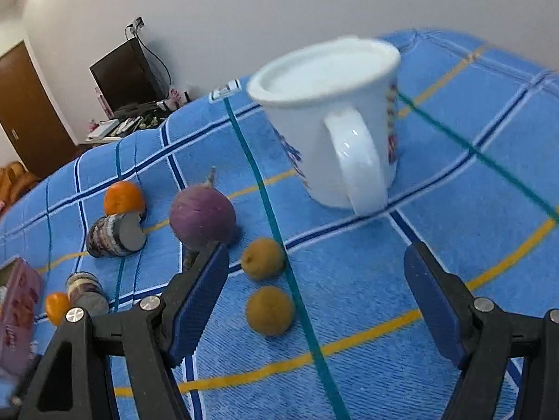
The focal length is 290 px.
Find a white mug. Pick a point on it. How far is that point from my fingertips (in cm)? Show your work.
Where the fingertips would meet: pixel (318, 248), depth ≈ 12.9 cm
White mug: pixel (328, 97), depth ≈ 14.2 cm
Ahead = object depth - fingertip depth = 14.2 - 12.9 = 1.3 cm
Right of the fingertips ≈ 0.5 cm
Down from the fingertips ≈ -7.3 cm
Straight-line distance = √(ahead² + right² + down²) = √(1.3² + 0.5² + (-7.3)²) = 7.4 cm
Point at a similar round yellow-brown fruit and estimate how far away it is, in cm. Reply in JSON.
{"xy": [269, 311], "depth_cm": 13.3}
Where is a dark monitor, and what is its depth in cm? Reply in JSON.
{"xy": [125, 76], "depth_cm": 151.5}
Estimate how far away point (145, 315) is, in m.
0.064
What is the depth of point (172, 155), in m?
0.270
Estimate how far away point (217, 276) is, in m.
0.097
